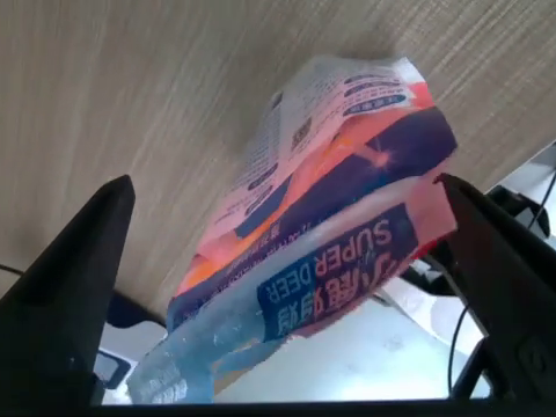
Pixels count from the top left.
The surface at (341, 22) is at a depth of 0.211 m.
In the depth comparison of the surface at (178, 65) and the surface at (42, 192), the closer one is the surface at (178, 65).
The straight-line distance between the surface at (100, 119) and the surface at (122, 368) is 0.246 m.
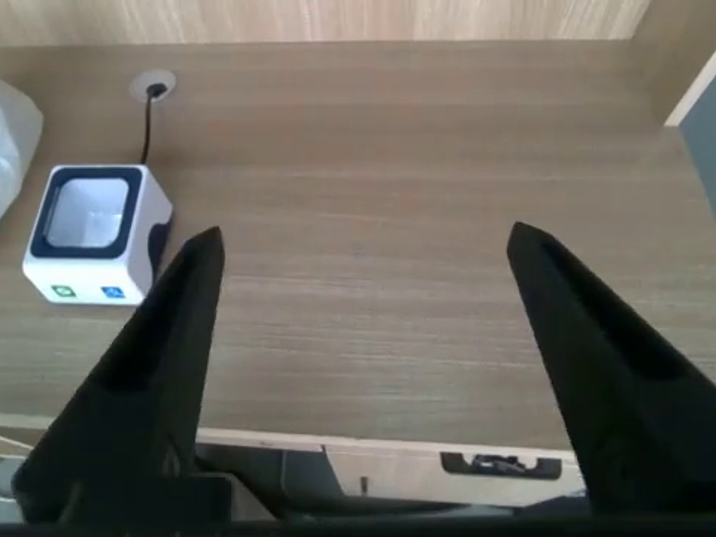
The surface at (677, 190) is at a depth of 0.498 m.
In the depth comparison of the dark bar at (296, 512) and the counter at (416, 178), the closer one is the counter.
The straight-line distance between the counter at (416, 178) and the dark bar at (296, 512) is 0.770 m.
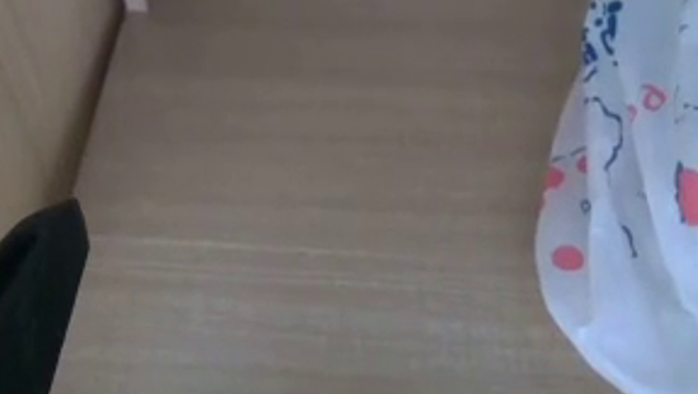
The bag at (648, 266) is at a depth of 0.397 m.
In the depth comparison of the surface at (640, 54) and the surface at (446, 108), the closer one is the surface at (640, 54).
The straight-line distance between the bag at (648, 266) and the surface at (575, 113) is 0.122 m.
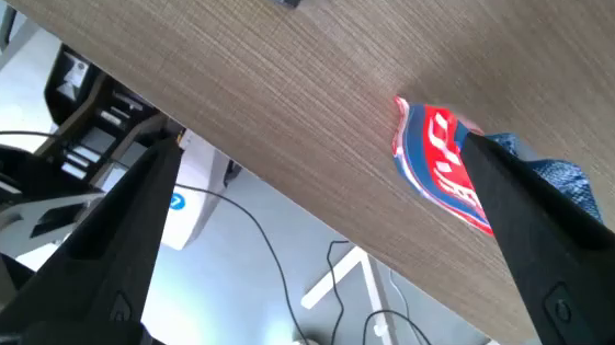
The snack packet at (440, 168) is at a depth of 0.220 m.
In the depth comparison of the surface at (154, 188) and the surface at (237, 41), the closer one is the surface at (154, 188).
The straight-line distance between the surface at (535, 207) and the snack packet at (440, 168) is 0.129 m.
